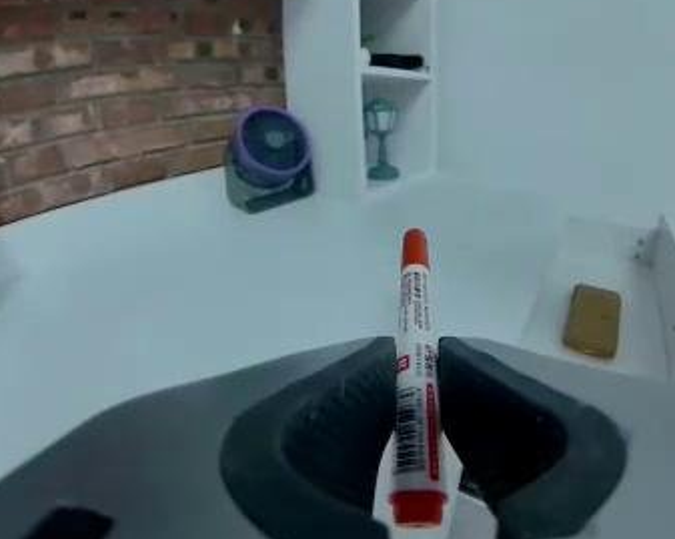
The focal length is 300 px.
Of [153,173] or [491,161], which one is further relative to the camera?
[491,161]

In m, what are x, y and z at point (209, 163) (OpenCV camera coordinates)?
(-0.297, -0.224, 0.652)

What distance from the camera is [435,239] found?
15.94 inches

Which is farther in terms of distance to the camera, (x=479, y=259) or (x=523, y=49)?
(x=523, y=49)

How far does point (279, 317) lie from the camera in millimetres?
302

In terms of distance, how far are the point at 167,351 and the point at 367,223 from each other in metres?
0.324

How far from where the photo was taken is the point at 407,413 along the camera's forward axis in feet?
0.337

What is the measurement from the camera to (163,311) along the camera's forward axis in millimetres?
325

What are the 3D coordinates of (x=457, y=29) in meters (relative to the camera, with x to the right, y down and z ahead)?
(0.270, -0.576, 0.536)

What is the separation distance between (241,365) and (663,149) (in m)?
0.913

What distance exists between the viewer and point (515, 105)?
0.579m

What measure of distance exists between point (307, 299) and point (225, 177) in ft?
1.237

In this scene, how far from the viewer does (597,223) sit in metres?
0.473

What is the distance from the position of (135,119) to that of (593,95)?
1.020 m

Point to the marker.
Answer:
(411, 375)

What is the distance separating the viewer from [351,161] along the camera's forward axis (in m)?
0.554

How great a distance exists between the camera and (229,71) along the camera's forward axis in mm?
592

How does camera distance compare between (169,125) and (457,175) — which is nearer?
(169,125)
